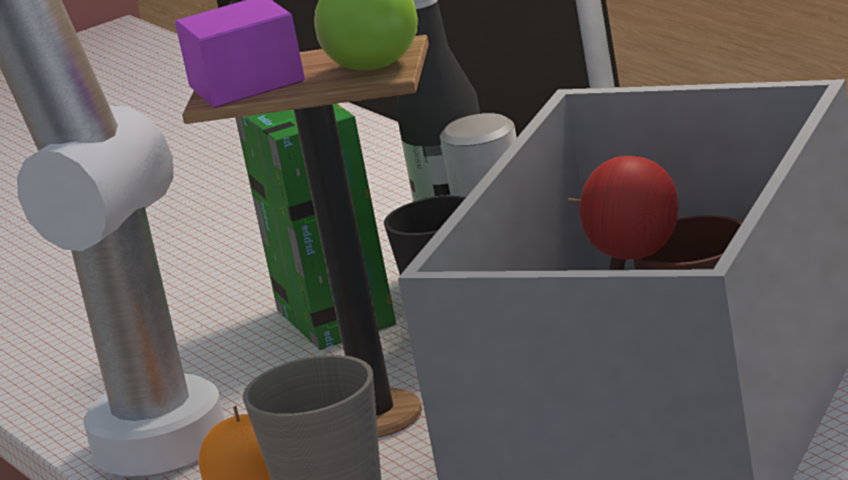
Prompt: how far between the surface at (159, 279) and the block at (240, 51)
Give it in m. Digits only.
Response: 0.18

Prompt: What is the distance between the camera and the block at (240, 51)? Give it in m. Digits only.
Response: 1.71

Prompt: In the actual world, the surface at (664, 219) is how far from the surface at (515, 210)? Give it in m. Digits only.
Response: 0.10

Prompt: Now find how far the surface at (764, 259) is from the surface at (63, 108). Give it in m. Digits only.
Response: 0.46

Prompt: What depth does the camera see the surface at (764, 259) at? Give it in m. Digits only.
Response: 1.61

